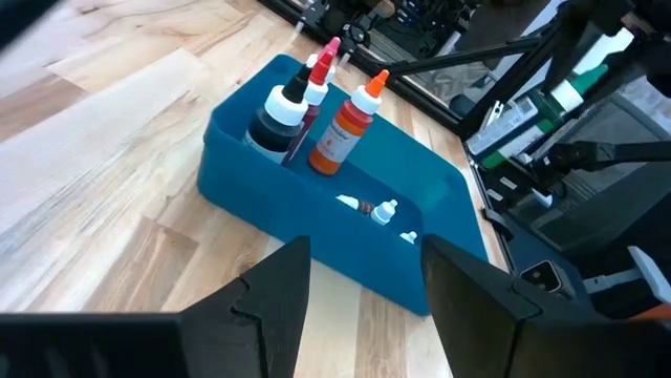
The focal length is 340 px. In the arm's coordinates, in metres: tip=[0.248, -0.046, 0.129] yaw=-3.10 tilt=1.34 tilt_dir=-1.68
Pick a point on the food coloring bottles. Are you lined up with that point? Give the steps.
Food coloring bottles: pixel (341, 132)
Where the gripper would land if lowered vertically: below the picture
Gap right in the picture ≈ 0.031 m
Gap up in the picture ≈ 0.228 m
Picture right, in the arm's axes = (cos(yaw), sin(yaw)) = (cos(-3.10), sin(-3.10)) = (-0.999, -0.042)
Picture up, in the arm's axes = (-sin(yaw), cos(yaw)) = (0.042, -0.999)
Move = gap right × picture right + gap up × picture up = 0.031 × (-0.999, -0.042) + 0.228 × (0.042, -0.999) = (-0.021, -0.229) m
Target = tip + move = (0.248, -0.046) + (-0.021, -0.229) = (0.227, -0.275) m
Length of the move = √((-0.021)² + (-0.229)²) = 0.230 m
Lined up (within 0.02 m)? 0.230 ≥ 0.02, so no
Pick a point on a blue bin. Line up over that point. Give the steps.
Blue bin: pixel (314, 227)
Where the gripper would land if lowered vertically: below the picture
Gap right in the picture ≈ 0.026 m
Gap up in the picture ≈ 0.116 m
Picture right, in the arm's axes = (cos(yaw), sin(yaw)) = (cos(-3.10), sin(-3.10)) = (-0.999, -0.042)
Picture up, in the arm's axes = (-sin(yaw), cos(yaw)) = (0.042, -0.999)
Move = gap right × picture right + gap up × picture up = 0.026 × (-0.999, -0.042) + 0.116 × (0.042, -0.999) = (-0.021, -0.117) m
Target = tip + move = (0.248, -0.046) + (-0.021, -0.117) = (0.227, -0.163) m
Length of the move = √((-0.021)² + (-0.117)²) = 0.119 m
Already lined up (within 0.02 m)? 0.119 ≥ 0.02, so no
